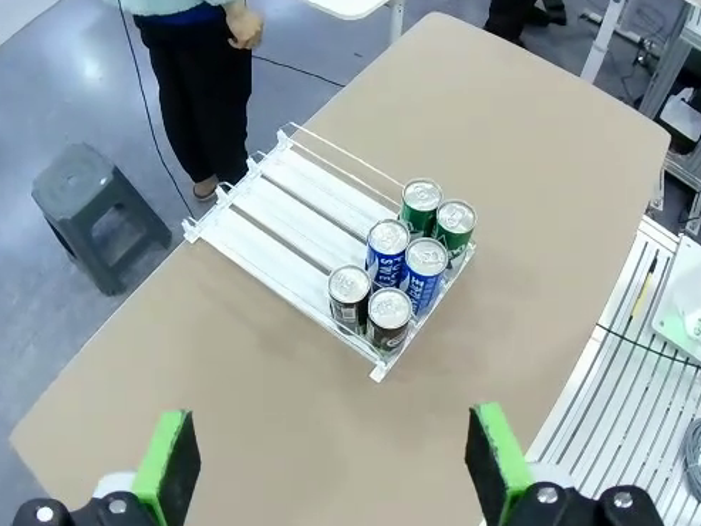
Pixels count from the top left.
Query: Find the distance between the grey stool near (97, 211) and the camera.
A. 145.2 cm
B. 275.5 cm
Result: A.
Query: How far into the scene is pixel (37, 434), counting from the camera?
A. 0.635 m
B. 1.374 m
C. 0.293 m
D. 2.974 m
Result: A.
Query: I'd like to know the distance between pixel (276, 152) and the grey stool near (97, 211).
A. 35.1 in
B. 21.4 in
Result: A.
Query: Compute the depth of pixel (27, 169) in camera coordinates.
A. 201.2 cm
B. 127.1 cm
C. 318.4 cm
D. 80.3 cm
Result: A.
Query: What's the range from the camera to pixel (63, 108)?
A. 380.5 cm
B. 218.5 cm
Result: B.
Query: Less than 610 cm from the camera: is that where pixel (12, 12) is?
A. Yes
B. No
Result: A.
